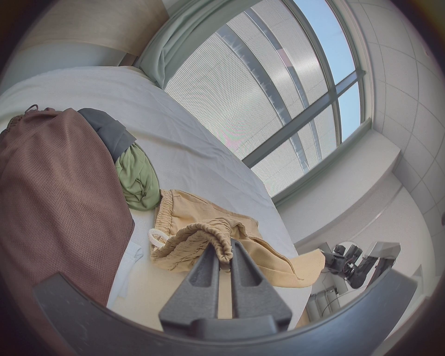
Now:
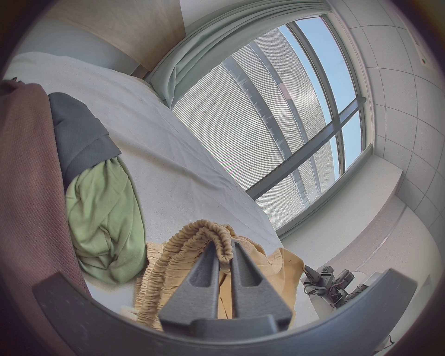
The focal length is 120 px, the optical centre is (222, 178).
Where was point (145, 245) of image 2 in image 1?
[159, 189]
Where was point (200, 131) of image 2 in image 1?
[194, 107]
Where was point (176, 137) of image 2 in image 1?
[171, 117]
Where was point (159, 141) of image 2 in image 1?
[158, 125]
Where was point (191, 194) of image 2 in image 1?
[186, 162]
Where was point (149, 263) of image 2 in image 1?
[161, 199]
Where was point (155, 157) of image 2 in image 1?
[157, 138]
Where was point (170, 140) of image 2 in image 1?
[167, 121]
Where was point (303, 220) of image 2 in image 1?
[298, 188]
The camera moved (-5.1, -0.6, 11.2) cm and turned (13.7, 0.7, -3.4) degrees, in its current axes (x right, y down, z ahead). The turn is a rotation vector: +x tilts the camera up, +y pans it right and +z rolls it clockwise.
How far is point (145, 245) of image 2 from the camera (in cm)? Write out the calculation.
Match in image 1: (159, 189)
Lens distortion: too large to triangulate
Depth by eye ≈ 11.6 cm
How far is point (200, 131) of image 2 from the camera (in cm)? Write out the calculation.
Match in image 1: (194, 107)
Lens distortion: too large to triangulate
Depth by eye ≈ 105.3 cm
